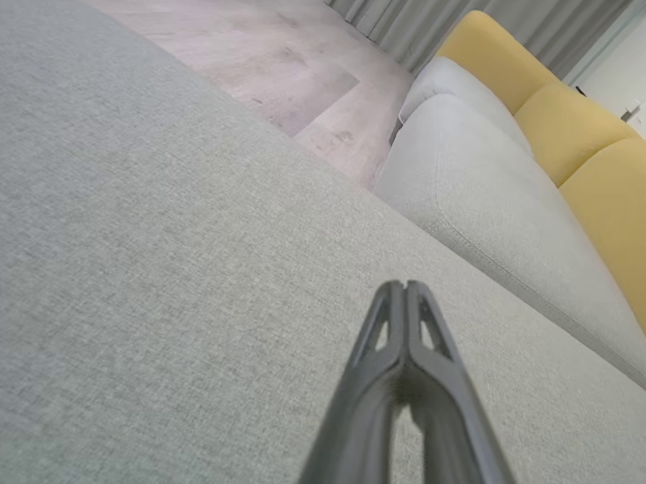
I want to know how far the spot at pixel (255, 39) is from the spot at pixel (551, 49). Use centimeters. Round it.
255 cm

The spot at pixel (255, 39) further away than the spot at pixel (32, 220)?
yes

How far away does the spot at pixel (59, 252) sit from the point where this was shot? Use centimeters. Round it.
19 cm

